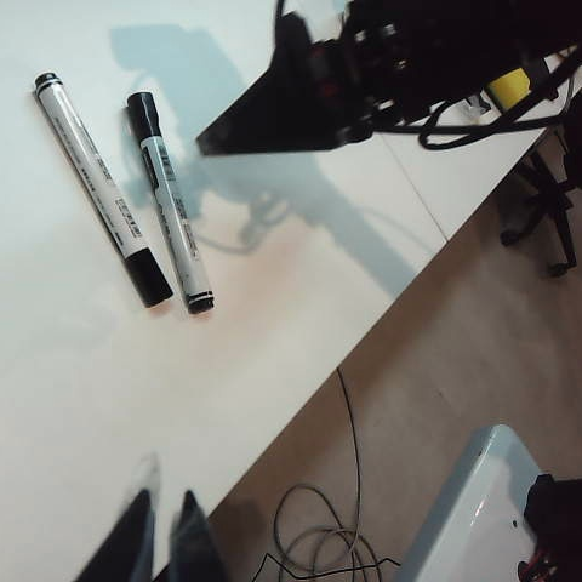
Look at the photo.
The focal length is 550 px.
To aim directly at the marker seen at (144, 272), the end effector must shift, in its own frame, down.
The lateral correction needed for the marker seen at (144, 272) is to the left.
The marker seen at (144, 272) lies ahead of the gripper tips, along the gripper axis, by 8.3 inches.
